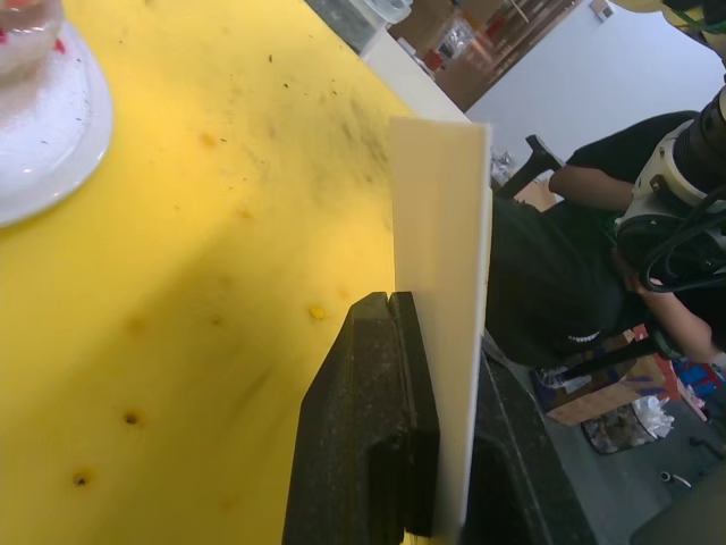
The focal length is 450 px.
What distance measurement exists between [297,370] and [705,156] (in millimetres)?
286

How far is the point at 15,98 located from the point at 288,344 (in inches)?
3.80

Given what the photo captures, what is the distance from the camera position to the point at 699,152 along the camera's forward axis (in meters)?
0.277

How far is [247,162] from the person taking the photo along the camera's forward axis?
183 millimetres

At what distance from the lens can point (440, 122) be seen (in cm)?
6.3

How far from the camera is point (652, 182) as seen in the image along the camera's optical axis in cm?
31.0

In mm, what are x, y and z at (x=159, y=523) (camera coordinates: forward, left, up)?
(93, 44, -52)

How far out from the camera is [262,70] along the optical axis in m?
0.235

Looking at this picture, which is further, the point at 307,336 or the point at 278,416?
the point at 307,336

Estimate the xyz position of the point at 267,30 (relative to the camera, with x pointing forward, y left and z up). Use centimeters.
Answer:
(26.7, 6.0, 14.7)

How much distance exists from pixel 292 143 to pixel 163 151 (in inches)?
2.87

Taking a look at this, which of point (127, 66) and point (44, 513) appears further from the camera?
point (127, 66)

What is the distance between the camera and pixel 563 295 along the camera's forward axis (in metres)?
0.918

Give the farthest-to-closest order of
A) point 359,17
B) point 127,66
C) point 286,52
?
point 359,17
point 286,52
point 127,66

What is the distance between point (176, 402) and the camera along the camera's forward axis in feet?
0.358

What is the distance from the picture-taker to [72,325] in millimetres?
103

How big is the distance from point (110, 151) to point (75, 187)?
0.032 metres

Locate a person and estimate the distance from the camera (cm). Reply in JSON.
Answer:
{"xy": [590, 260], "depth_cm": 93.4}
